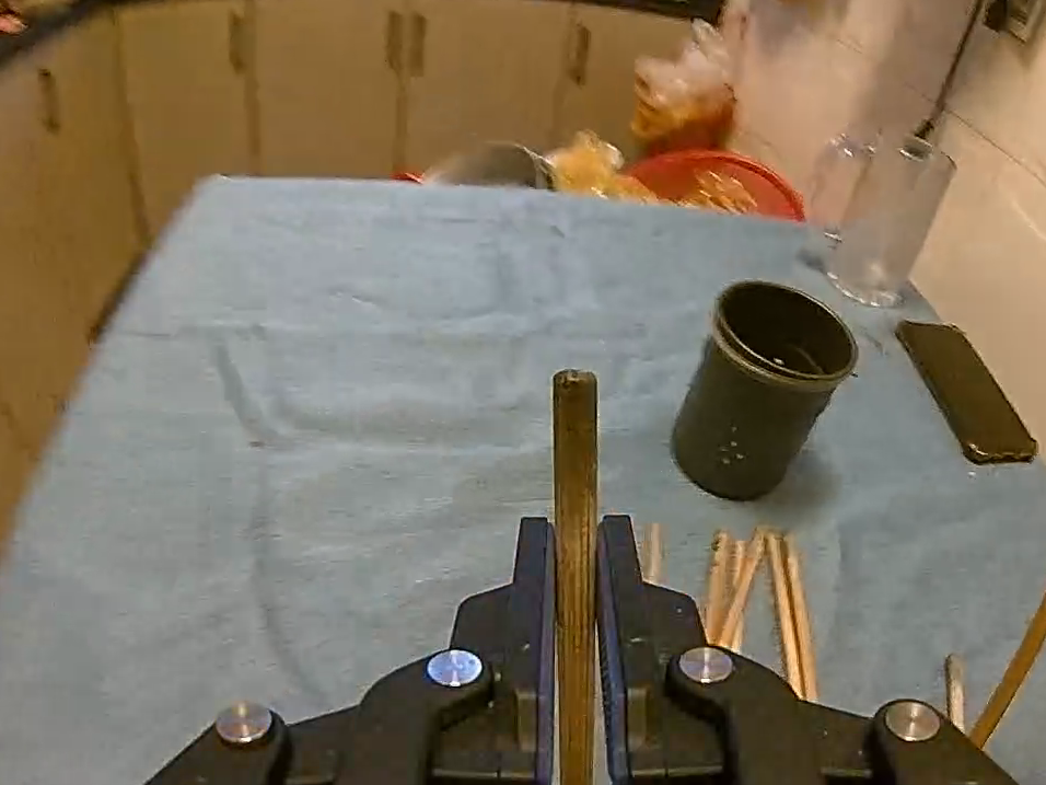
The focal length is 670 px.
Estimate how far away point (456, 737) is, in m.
0.07
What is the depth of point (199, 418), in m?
0.35
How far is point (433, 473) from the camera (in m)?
0.35
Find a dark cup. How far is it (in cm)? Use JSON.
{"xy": [743, 380], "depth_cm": 32.8}
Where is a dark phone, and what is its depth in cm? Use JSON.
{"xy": [975, 405], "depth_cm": 47.4}
